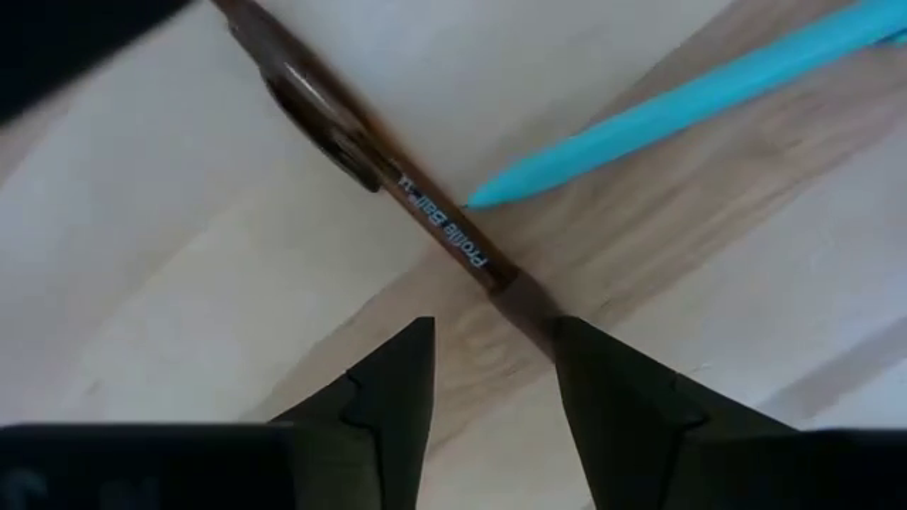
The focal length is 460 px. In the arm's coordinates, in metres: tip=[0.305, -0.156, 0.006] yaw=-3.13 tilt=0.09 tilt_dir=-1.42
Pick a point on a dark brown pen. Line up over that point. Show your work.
Dark brown pen: at (424, 213)
Going straight down, the gripper lands at: (495, 317)
Offset right in the image ≈ -0.018 m
Offset up in the image ≈ 0.029 m
Image right, in the arm's axes = (cos(yaw), sin(yaw)) = (cos(-3.13), sin(-3.13)) = (-1.000, -0.012)
Image up, in the arm's axes = (-sin(yaw), cos(yaw)) = (0.012, -1.000)
Move = offset right * image right + offset up * image up = -0.018 * (-1.000, -0.012) + 0.029 * (0.012, -1.000) = (0.018, -0.029) m
Target = tip + move = (0.305, -0.156) + (0.018, -0.029) = (0.323, -0.185) m
Length of the move = sqrt(0.018^2 + (-0.029)^2) = 0.034 m
Lined up already (within 0.02 m)? 0.034 >= 0.02, so no
